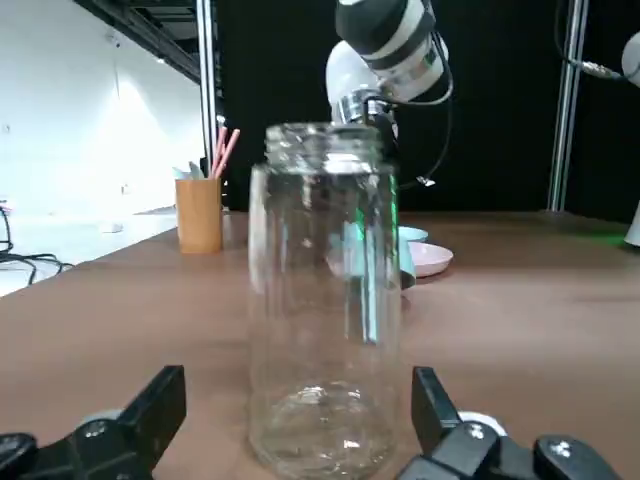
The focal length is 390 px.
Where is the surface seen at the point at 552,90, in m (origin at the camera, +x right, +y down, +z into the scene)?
(0.738, -0.496, 1.229)

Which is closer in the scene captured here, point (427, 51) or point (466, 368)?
point (466, 368)

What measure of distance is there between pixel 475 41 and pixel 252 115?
748 millimetres

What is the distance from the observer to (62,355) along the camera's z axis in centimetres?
31.7

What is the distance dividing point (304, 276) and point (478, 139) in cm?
126.9

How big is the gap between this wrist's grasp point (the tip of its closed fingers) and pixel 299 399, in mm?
41

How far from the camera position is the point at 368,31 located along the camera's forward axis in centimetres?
57.2

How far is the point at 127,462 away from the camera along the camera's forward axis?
3.06 inches

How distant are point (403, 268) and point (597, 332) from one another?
7.40 inches

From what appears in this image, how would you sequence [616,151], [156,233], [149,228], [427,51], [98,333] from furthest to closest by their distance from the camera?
[616,151], [149,228], [156,233], [427,51], [98,333]

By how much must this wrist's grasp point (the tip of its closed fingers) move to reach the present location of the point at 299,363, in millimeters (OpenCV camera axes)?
(-2, 5, 29)

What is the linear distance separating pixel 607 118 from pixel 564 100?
16.3 cm

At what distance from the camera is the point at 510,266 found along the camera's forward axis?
58.1 centimetres

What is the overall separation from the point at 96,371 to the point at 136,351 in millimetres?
35

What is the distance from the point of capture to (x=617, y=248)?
2.290ft

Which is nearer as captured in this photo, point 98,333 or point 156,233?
point 98,333

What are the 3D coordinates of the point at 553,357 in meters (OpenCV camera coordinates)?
(0.183, 0.088, 0.304)

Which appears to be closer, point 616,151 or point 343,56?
point 343,56

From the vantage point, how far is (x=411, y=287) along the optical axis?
48.6 cm

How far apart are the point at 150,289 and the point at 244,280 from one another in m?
0.118

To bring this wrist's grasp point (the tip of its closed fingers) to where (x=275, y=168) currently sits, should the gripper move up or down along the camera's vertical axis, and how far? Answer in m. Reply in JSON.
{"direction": "up", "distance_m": 0.084}

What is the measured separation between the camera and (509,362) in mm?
297

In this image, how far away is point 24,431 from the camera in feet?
0.738

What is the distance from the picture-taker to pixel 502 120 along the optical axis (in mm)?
1257

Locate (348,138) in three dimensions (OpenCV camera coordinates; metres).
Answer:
(0.012, -0.048, 0.172)

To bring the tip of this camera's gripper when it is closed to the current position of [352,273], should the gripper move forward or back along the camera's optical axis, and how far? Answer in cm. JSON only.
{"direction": "forward", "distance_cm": 2.4}

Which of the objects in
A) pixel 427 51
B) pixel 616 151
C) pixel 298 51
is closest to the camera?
pixel 427 51
